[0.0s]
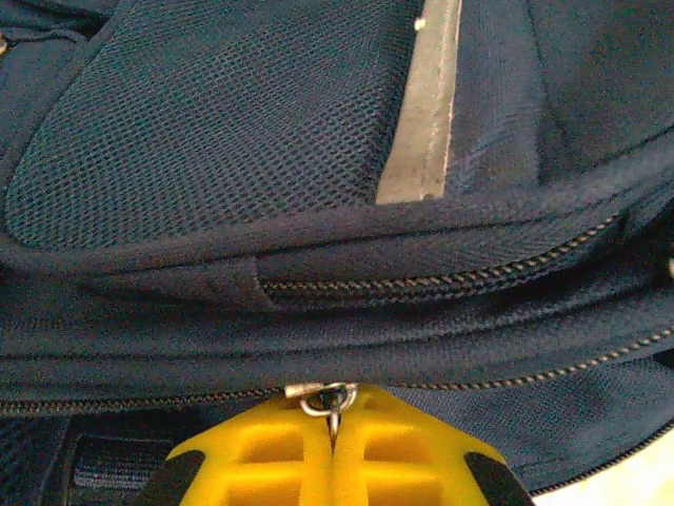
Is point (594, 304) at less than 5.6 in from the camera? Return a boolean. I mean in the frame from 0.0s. true
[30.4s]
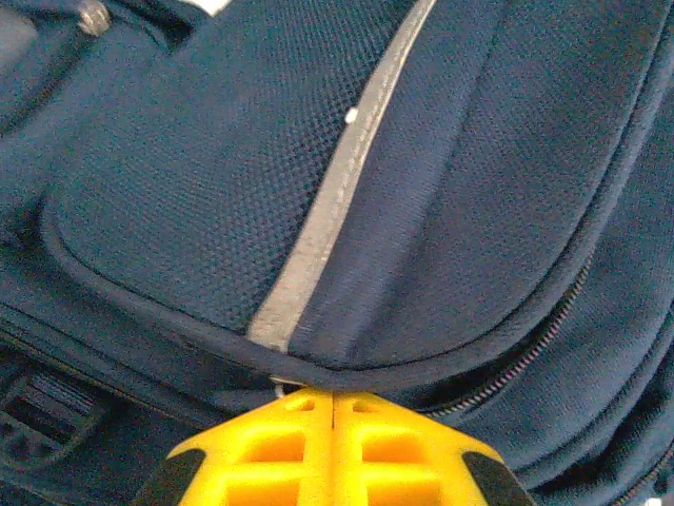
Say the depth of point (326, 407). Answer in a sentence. The depth is 3.1 in.
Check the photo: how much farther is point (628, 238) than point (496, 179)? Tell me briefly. Close to 1.2 in.
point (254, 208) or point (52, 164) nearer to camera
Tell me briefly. Point (254, 208), it seems.
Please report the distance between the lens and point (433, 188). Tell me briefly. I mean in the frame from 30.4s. Looks like 3.9 in.
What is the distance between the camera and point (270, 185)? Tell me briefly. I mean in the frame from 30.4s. Roughly 3.8 in.
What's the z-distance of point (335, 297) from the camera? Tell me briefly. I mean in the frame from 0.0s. Roughly 3.0 in from the viewpoint.
